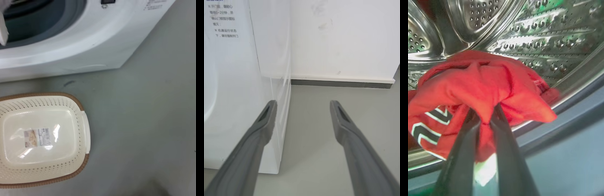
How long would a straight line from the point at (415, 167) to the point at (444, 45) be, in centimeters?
31.3
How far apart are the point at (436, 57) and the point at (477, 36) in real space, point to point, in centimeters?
13.0
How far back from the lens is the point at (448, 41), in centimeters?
34.3
